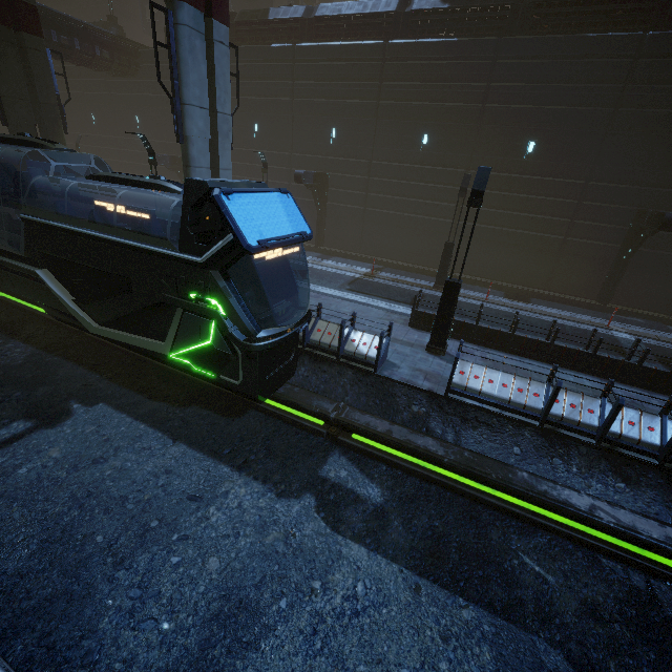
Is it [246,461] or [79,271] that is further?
[79,271]

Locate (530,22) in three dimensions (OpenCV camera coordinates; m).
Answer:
(9.53, -15.33, 16.44)

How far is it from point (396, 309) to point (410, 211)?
9.89 m

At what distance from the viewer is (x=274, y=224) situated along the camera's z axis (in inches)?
287

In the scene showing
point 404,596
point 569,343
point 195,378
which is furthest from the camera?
point 569,343

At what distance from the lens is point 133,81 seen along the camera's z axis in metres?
26.8

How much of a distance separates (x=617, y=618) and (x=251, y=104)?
29.4 meters

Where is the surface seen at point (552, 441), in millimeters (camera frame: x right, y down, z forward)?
(5278, 2569, 8180)

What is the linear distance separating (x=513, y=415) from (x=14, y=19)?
970 inches

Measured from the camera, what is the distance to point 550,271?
64.4ft

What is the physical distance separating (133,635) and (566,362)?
12778 millimetres

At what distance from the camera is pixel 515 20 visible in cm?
1662

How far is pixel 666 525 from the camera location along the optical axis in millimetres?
6500

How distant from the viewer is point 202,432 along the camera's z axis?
8.48 meters

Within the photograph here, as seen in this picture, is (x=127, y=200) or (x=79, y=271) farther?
(x=127, y=200)

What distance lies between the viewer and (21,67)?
48.2 ft

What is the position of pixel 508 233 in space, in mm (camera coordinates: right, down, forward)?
(10105, -5989, 19656)

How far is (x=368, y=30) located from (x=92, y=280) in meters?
21.0

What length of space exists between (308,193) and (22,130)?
15.1 m

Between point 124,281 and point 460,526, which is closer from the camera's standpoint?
point 460,526

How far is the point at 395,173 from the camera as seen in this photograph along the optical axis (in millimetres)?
21094

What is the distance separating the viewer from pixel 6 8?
1380 cm

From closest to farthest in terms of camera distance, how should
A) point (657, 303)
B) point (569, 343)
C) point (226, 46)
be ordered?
point (226, 46), point (569, 343), point (657, 303)
